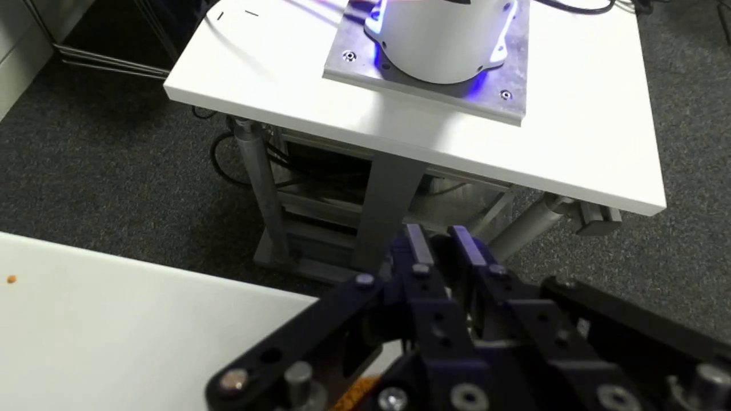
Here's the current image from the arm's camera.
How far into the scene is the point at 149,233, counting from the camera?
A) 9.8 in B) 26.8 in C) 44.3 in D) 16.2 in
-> C) 44.3 in
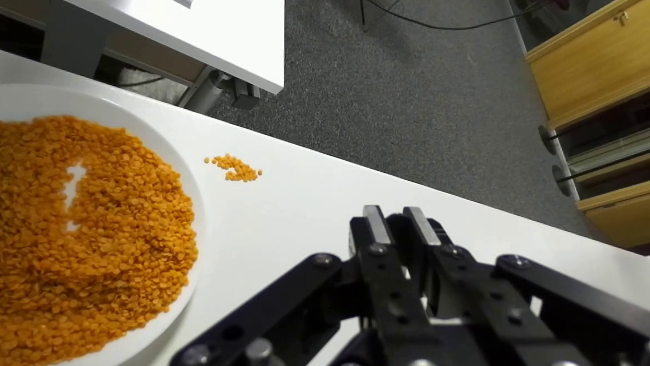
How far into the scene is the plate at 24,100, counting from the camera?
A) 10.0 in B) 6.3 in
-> A) 10.0 in
